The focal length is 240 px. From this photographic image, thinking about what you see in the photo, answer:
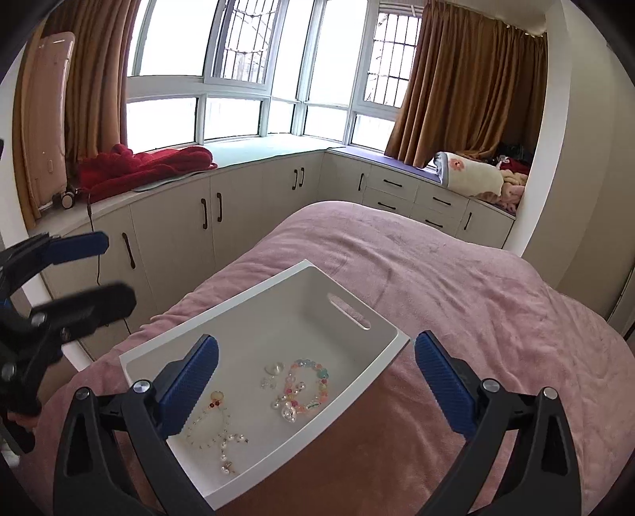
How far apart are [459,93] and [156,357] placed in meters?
2.29

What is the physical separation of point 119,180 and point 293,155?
962mm

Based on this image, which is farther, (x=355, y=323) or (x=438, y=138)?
(x=438, y=138)

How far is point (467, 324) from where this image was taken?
0.42 metres

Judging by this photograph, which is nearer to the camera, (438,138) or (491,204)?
(491,204)

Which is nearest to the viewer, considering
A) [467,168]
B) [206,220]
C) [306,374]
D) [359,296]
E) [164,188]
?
[306,374]

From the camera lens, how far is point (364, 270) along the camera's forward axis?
1.732 ft

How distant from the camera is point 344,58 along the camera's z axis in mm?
1727

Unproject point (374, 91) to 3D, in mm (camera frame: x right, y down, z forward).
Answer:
(532, -1615, 1829)

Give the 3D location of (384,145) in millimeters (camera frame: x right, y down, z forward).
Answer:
(614, -1097, 2002)

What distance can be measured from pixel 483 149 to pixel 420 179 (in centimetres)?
67.3

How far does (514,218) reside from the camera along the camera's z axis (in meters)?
1.22

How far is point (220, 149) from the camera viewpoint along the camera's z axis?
1172 millimetres

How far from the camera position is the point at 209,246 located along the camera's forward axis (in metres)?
0.99

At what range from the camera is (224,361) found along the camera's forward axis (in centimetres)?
31.0

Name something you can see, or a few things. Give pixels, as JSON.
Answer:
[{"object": "coloured bead bracelet", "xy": [304, 387]}]

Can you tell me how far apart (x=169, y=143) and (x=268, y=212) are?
797 millimetres

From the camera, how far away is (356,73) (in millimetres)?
1718
